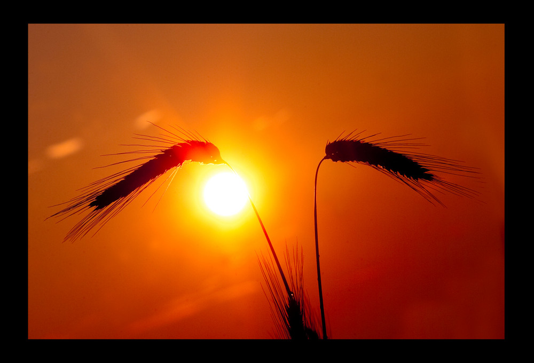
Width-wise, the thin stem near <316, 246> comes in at 0.1 inches.
